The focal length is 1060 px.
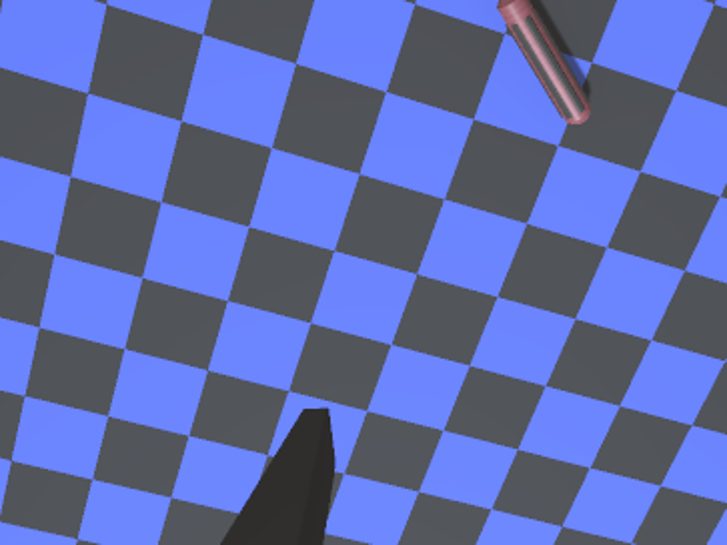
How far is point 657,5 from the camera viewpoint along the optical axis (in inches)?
14.64

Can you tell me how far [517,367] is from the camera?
44.3 cm

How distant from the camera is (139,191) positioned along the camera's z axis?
0.412m

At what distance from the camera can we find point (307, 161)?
0.404m

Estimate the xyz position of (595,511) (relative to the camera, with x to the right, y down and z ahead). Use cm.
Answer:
(10.5, 10.8, 47.7)

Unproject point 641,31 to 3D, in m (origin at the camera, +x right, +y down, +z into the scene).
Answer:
(0.101, -0.088, 0.376)

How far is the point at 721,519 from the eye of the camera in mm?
477

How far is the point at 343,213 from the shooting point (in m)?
0.414

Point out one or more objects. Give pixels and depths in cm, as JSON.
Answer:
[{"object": "screwdriver", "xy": [523, 21], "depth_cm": 36.5}]

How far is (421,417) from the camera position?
0.456 meters

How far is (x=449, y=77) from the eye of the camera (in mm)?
387
